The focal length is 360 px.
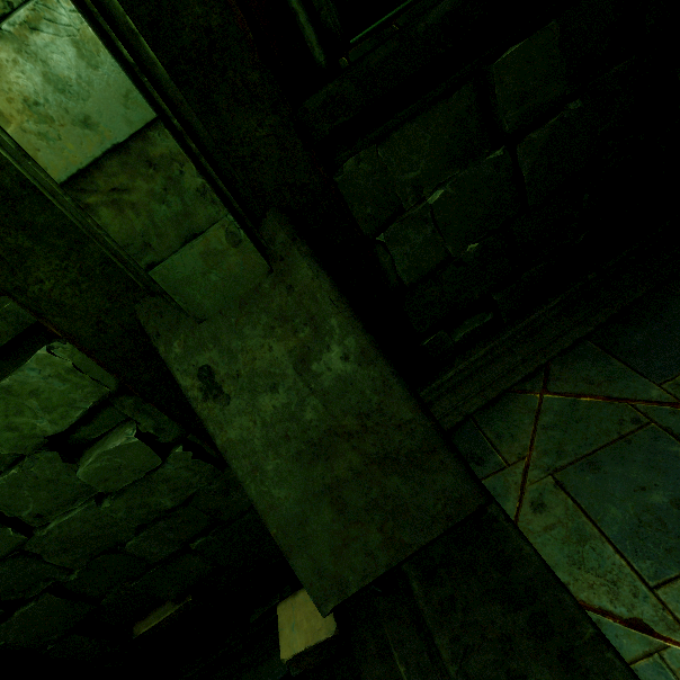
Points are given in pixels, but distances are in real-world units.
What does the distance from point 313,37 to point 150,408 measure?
7.45 feet

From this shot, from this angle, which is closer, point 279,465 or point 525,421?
point 279,465

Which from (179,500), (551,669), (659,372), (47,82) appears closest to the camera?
(47,82)

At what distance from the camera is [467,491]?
163cm

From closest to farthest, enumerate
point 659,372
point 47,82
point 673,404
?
point 47,82, point 673,404, point 659,372

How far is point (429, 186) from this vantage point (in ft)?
7.32

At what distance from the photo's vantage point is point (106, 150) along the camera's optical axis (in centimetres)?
140

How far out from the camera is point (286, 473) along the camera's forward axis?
67.2 inches

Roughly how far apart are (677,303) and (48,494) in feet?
14.4

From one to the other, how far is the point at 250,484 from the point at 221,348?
2.22 ft

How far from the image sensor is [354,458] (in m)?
1.69

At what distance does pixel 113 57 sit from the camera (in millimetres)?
1287

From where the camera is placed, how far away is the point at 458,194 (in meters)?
2.23

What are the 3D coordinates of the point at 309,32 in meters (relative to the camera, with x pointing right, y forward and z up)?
(-0.16, 1.84, 1.55)

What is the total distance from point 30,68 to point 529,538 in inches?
118

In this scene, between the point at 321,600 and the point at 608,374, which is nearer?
the point at 321,600

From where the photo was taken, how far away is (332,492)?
1680 millimetres

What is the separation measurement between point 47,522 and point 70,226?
2051mm

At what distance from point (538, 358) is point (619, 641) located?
5.39ft

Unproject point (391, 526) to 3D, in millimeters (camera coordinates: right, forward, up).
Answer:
(235, 1641, -857)

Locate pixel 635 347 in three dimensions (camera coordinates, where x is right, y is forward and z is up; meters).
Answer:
(2.00, 2.42, -0.05)

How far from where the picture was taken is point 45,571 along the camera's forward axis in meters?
2.56

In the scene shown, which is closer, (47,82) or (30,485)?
(47,82)
